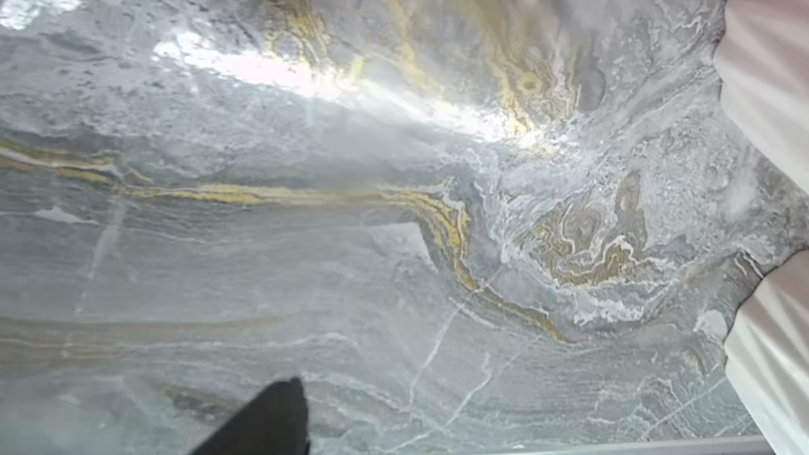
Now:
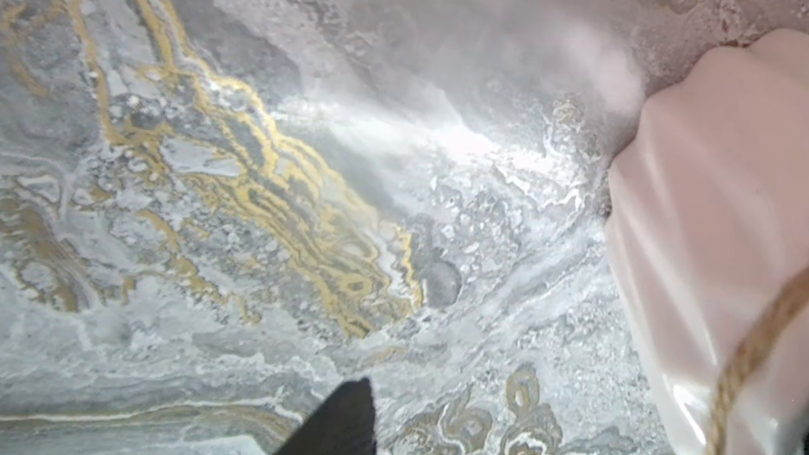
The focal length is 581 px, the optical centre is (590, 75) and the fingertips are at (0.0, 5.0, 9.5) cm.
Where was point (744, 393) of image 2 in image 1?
out of view
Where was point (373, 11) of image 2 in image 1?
out of view
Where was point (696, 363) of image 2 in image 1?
out of view
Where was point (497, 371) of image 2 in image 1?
[613, 176]
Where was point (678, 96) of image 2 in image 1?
out of view
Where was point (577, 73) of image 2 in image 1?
out of view
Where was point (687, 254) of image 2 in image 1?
out of view
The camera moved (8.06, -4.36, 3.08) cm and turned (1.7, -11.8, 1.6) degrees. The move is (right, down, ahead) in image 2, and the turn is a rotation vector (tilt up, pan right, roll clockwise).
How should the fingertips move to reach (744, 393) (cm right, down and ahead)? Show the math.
Match in image 1: out of view, so can't triangulate
Depth by eye ~ 9.1 cm
Right of the camera ~ 2.4 cm
Down from the camera ~ 4.7 cm
Offset = (right, down, depth) - fingertips = (2.4, 4.7, 9.1) - (0.0, 5.0, 9.5) = (2.4, -0.3, -0.4) cm
Between the fingers? maybe
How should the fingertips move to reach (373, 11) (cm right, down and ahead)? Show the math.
Match in image 1: out of view, so can't triangulate
Depth by eye ~ 12.7 cm
Right of the camera = (x - centre x) * depth / focal length = (373 - 590) * 12.7 / 581 = -4.7 cm
Down from the camera = (y - centre y) * depth / focal length = (11 - 75) * 12.7 / 581 = -1.4 cm
Offset = (right, down, depth) - fingertips = (-4.7, -1.4, 12.7) - (0.0, 5.0, 9.5) = (-4.7, -6.4, 3.2) cm
Between the fingers? no
